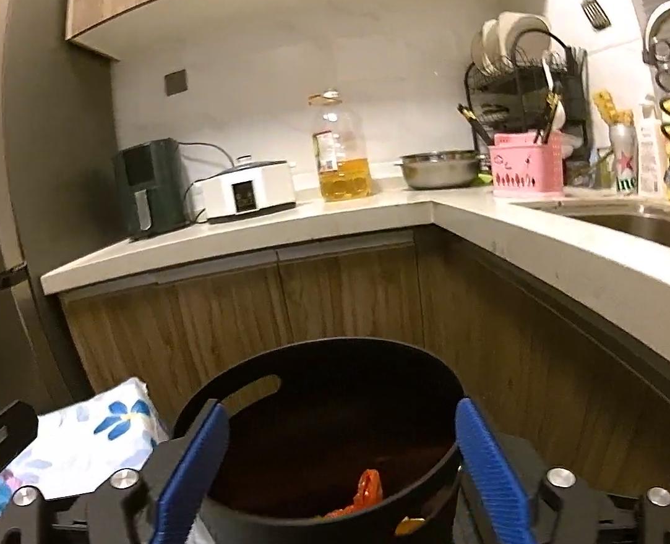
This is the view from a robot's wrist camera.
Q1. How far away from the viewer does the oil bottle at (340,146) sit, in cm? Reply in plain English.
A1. Along the camera's viewing axis, the oil bottle at (340,146) is 105.4 cm out.

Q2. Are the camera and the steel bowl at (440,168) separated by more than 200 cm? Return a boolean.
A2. False

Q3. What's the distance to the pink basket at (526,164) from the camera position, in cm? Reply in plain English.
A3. The estimated depth of the pink basket at (526,164) from the camera is 64.4 cm.

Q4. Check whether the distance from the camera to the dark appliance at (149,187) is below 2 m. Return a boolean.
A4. True

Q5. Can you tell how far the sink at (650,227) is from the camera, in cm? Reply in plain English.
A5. Along the camera's viewing axis, the sink at (650,227) is 55.6 cm out.

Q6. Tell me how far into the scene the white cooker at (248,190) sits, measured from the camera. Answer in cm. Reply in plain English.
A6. The white cooker at (248,190) has a depth from the camera of 97.4 cm.

